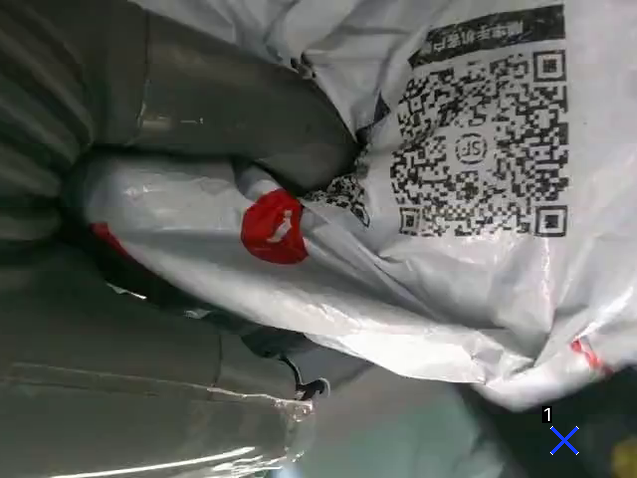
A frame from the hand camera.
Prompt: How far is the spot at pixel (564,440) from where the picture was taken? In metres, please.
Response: About 0.311 metres.

